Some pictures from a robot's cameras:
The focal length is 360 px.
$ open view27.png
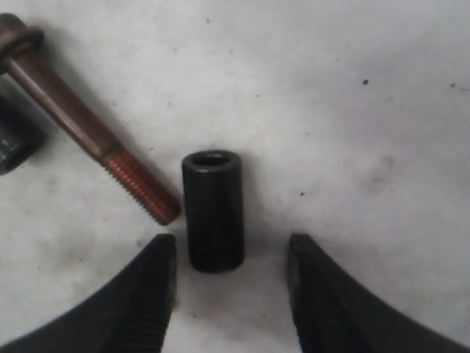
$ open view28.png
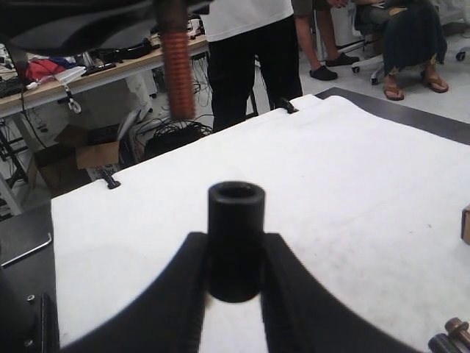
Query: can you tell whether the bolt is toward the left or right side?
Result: Right
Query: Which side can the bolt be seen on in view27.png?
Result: Left
